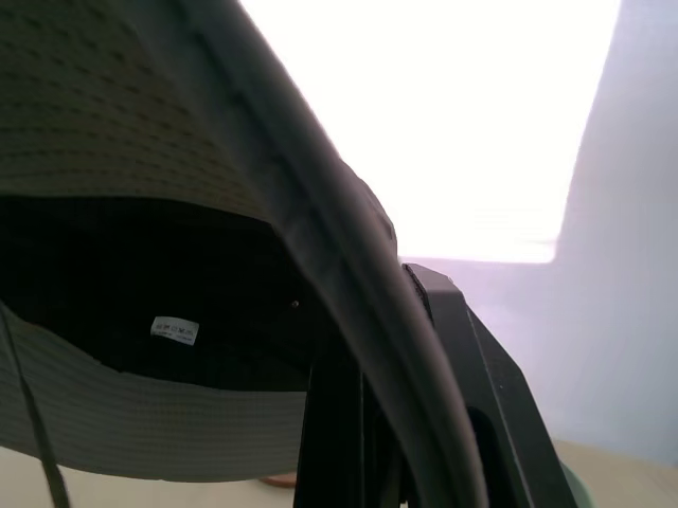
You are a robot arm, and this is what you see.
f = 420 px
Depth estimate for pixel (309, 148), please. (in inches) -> 1.7
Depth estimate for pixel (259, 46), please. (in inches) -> 1.6
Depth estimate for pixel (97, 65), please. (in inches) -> 2.4
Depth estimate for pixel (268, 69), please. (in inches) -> 1.6
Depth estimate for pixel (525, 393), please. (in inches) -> 2.6
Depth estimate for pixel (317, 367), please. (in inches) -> 2.6
